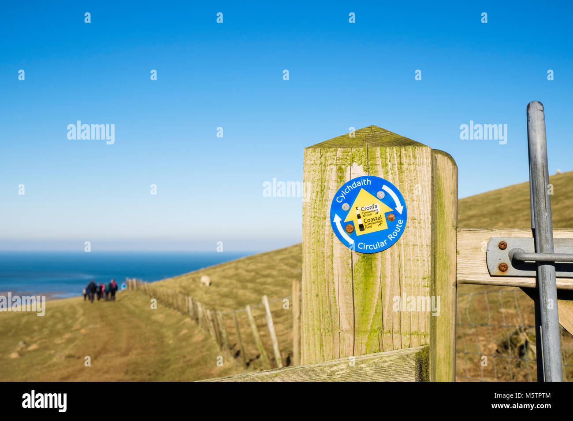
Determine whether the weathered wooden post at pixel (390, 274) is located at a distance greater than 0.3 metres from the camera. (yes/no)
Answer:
Yes.
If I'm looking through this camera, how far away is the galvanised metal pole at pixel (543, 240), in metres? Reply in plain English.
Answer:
Maybe 0.570 metres.
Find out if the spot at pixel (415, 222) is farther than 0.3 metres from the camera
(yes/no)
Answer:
Yes.
